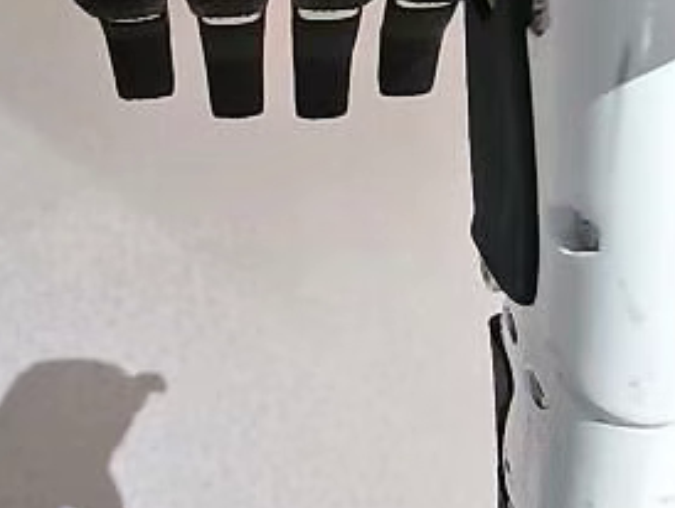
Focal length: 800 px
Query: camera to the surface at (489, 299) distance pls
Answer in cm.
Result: 83.4 cm
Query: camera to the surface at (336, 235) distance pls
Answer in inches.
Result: 30.7 in
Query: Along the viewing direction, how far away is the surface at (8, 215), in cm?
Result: 63.3 cm
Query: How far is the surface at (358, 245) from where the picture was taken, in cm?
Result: 78.7 cm
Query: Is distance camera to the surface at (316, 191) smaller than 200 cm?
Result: Yes
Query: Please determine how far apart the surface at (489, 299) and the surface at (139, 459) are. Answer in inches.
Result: 15.4 in
